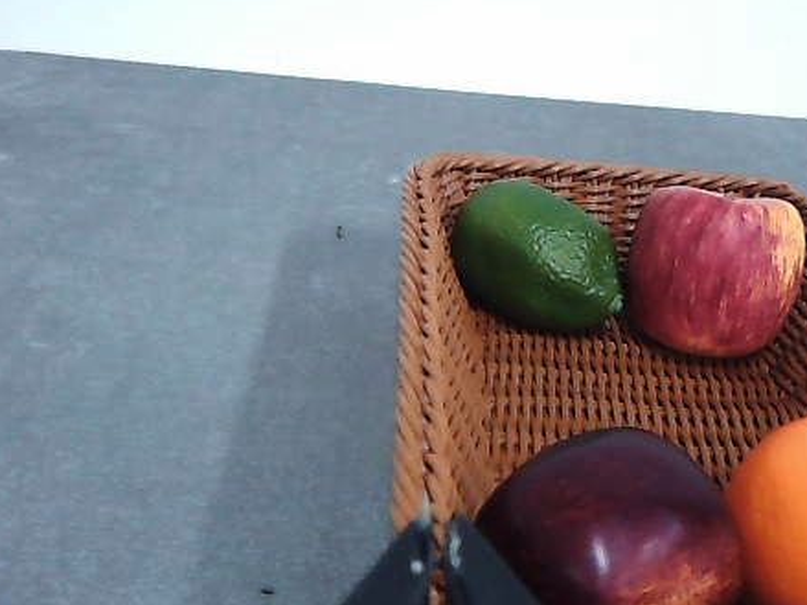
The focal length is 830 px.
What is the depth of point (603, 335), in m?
0.378
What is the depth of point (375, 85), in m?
0.701
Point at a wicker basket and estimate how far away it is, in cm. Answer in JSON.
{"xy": [489, 390], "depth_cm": 33.2}
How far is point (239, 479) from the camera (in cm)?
29.7
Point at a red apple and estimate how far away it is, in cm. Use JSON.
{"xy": [714, 260], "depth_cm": 33.0}
